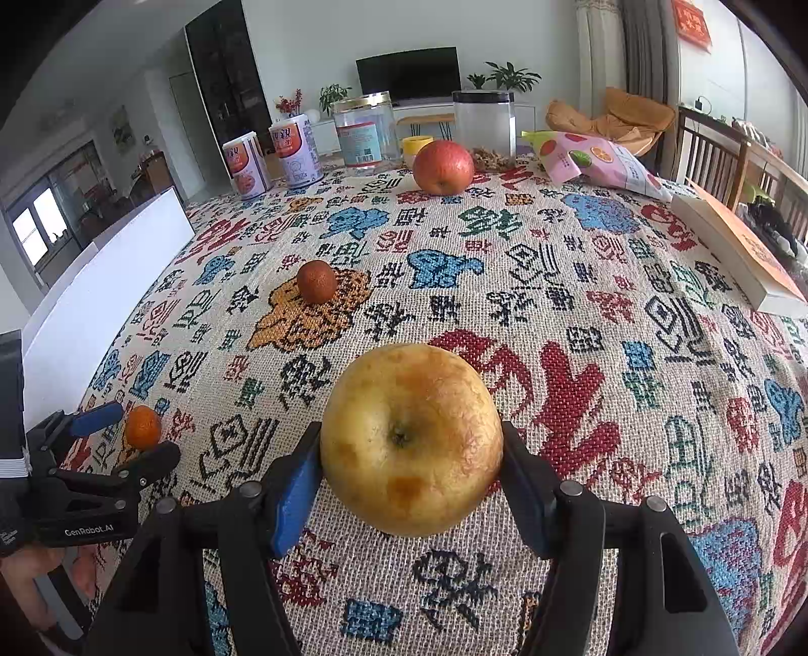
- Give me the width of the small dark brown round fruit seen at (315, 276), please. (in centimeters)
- 2.8 centimetres
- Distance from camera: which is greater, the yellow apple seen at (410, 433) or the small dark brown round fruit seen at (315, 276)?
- the small dark brown round fruit
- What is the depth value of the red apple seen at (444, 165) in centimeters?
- 27.9 centimetres
